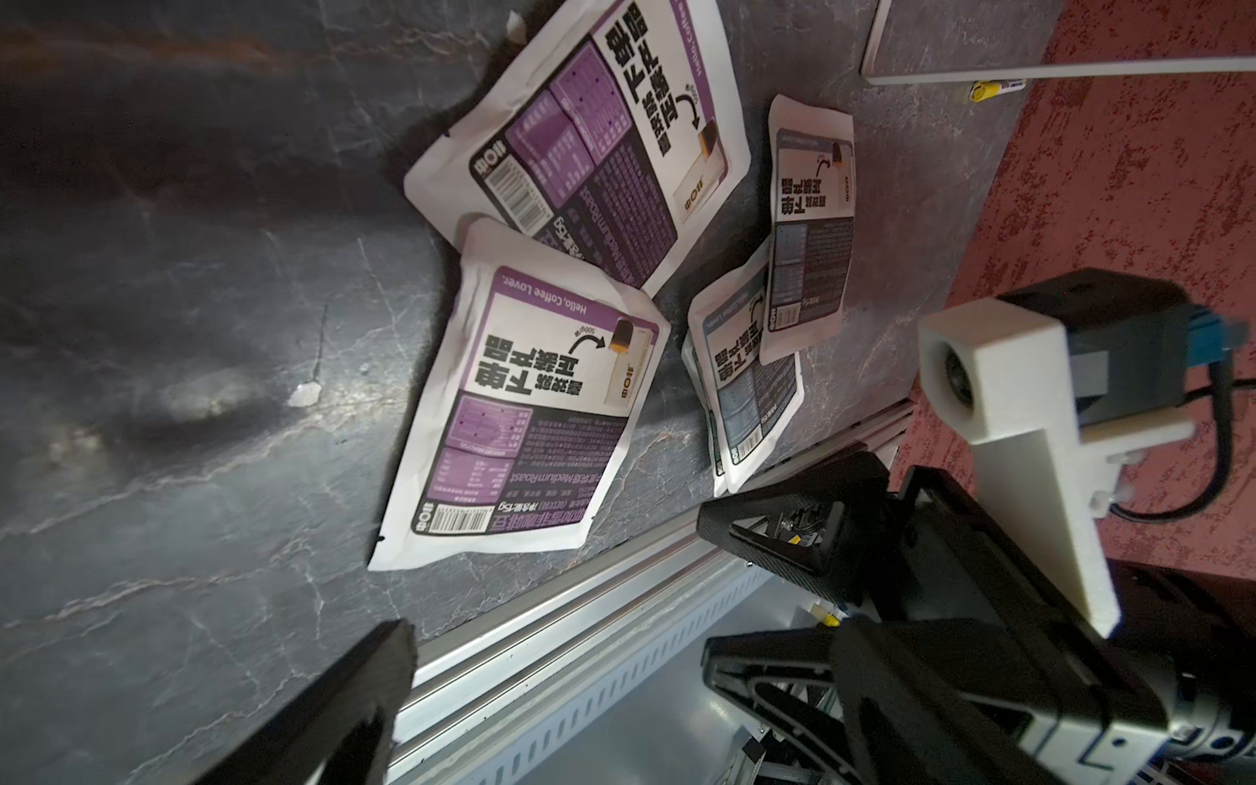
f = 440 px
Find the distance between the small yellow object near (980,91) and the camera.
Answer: Approximately 0.38 meters.
